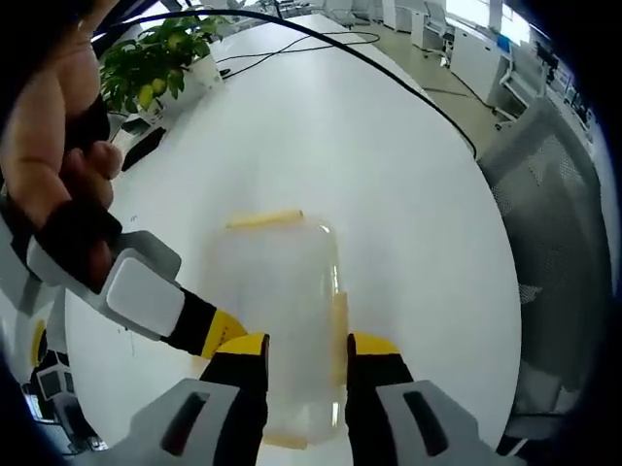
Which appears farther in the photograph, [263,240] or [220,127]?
[220,127]

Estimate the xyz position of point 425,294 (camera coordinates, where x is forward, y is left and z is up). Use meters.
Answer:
(0.175, -0.116, -0.053)

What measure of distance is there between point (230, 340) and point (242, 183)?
21.3 cm

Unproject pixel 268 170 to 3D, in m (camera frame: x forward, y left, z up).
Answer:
(0.256, 0.051, 0.092)

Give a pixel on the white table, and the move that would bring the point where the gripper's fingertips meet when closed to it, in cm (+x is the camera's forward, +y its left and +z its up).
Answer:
[408,176], offset (9.5, -12.5, 12.9)

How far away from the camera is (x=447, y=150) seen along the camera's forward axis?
222 millimetres

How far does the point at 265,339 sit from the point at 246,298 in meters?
0.11

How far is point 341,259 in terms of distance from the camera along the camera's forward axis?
0.20 metres

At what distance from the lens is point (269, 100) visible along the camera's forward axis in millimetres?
319

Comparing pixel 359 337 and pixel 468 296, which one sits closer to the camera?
pixel 359 337

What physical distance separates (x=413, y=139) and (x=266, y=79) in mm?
359

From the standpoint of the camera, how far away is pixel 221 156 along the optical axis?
11.25 inches

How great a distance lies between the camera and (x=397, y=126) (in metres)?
0.25

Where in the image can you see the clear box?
(282,320)

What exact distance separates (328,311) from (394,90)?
38.5 centimetres

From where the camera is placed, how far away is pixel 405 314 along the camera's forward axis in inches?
6.81

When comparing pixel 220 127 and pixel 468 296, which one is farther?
pixel 220 127

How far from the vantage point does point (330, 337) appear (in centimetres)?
17.9

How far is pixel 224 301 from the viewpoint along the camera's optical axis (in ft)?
0.68
